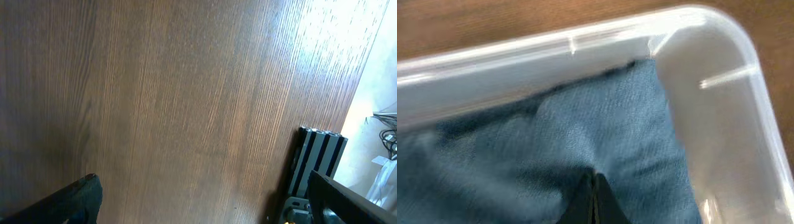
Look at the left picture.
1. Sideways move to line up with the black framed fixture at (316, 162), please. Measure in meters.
Right 0.177 meters
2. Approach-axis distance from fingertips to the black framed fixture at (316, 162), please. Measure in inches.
About 6.6 inches
